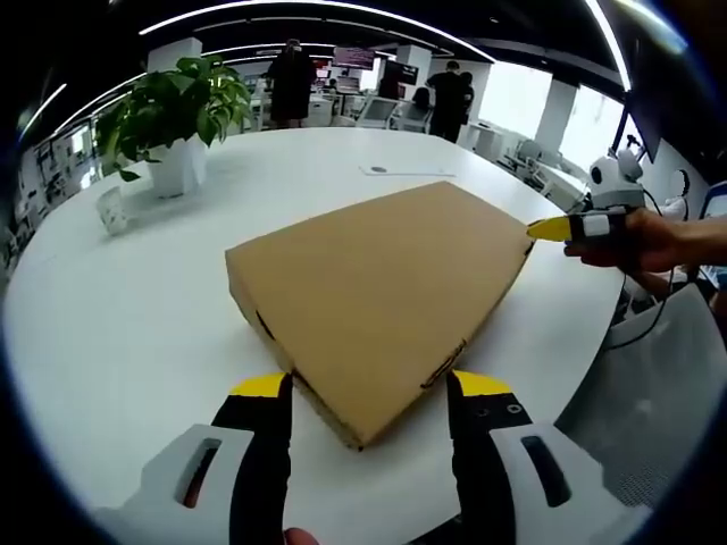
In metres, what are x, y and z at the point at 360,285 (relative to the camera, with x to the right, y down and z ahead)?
(-0.007, 0.009, 0.145)

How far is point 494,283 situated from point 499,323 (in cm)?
12.5

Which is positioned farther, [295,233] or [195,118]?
[195,118]

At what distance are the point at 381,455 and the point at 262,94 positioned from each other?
319.5 centimetres

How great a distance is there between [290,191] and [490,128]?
198.71 inches

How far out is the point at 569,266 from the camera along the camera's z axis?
1.304 ft

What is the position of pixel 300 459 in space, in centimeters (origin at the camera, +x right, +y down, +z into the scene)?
(-5.4, 14.3, 13.4)

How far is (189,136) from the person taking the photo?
30.6 cm

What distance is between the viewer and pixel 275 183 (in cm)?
44.3

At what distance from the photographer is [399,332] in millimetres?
126

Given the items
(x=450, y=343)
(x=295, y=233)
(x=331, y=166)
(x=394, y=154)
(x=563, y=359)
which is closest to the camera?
(x=450, y=343)

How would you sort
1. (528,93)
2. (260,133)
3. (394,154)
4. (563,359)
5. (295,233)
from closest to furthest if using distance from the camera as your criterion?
(295,233)
(563,359)
(394,154)
(260,133)
(528,93)

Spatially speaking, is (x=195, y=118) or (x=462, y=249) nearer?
(x=462, y=249)

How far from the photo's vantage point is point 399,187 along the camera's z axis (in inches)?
19.60

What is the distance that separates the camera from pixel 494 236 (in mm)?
216

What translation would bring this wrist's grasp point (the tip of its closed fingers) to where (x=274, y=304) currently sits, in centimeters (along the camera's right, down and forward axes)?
(-5.3, -3.1, 0.3)

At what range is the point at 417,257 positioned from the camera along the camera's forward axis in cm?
17.1

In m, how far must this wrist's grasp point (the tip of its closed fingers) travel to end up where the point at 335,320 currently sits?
0.029

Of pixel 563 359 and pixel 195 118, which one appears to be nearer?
pixel 563 359

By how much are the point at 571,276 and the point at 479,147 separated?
4.839 meters

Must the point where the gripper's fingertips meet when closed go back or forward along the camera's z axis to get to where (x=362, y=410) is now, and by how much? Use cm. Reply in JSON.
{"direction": "back", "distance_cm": 3.0}

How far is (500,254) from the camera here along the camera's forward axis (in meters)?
0.195

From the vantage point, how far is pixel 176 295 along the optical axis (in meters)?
0.215

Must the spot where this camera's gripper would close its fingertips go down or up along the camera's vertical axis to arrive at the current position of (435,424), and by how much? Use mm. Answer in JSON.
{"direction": "down", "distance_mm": 80}

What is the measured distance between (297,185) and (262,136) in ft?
1.762

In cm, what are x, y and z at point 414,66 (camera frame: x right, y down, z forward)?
(69.9, -340.5, 286.9)

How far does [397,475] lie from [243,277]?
0.184 metres
